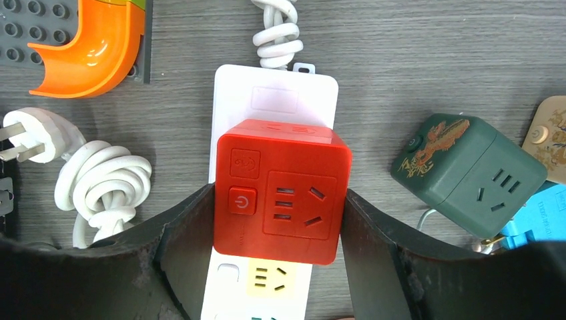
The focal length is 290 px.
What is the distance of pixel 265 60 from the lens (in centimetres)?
17.9

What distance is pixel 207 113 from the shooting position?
8.43 inches

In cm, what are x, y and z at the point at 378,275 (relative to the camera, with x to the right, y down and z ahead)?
(2.8, 3.4, 8.5)

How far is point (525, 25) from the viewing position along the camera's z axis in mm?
199

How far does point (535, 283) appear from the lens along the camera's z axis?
0.04 meters

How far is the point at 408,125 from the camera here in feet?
0.70

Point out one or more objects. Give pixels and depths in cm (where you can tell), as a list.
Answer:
- white power strip (273, 100): 18.3 cm
- red cube plug (279, 189): 12.9 cm
- white coiled cord (100, 187)
- dark green cube socket (468, 170): 16.3 cm

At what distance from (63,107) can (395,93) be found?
247mm

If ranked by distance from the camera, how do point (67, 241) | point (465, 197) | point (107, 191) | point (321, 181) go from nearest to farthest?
point (321, 181), point (465, 197), point (107, 191), point (67, 241)

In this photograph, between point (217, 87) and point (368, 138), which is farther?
point (368, 138)

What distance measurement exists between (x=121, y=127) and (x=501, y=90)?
0.928ft

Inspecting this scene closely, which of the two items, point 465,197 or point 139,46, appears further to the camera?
point 139,46

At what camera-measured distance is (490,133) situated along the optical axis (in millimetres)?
159

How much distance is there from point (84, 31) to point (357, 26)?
17.7 cm

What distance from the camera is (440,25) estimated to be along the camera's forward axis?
0.20 m

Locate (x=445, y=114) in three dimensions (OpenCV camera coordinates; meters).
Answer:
(0.107, -0.031, 0.192)

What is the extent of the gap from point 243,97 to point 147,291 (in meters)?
0.13

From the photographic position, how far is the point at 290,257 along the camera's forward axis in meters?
0.14
